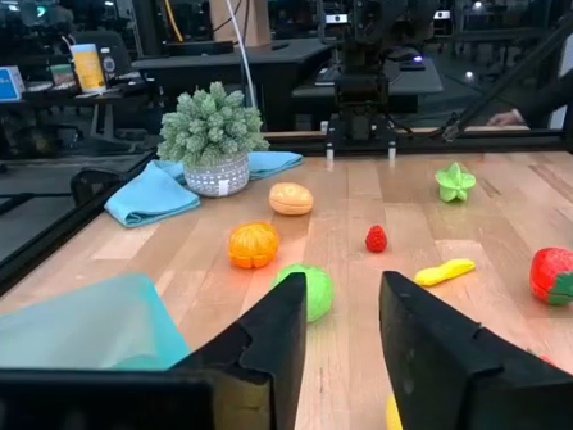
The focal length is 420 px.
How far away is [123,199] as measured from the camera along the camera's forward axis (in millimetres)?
571

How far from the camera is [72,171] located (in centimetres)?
340.2

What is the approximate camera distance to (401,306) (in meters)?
0.082

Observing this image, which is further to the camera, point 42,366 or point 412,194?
point 412,194

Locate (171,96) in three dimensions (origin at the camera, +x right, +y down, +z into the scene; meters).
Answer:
(-0.323, -0.331, 1.180)

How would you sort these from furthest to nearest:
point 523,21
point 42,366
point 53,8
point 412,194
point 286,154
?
point 53,8 → point 523,21 → point 286,154 → point 412,194 → point 42,366

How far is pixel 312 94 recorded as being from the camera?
988 millimetres

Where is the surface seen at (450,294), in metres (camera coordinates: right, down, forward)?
(0.144, 0.070, 0.357)

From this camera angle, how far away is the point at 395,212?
1.685ft

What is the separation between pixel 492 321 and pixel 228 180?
376 millimetres

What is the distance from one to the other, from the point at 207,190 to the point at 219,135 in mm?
85

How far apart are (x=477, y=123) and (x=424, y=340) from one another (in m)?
0.919

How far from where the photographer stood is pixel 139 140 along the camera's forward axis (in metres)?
2.943

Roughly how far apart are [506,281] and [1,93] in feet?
7.483

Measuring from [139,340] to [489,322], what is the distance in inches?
10.77

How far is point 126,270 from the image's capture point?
0.436m

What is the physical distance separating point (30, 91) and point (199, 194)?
1.804 meters

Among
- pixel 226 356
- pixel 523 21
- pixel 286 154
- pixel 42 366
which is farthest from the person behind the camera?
pixel 523 21

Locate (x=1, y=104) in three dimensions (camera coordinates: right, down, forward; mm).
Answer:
(-1314, -509, 1961)

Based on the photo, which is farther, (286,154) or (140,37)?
(140,37)

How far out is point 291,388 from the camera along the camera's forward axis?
0.254ft

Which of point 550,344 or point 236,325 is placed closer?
point 236,325

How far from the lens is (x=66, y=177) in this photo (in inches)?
129.25
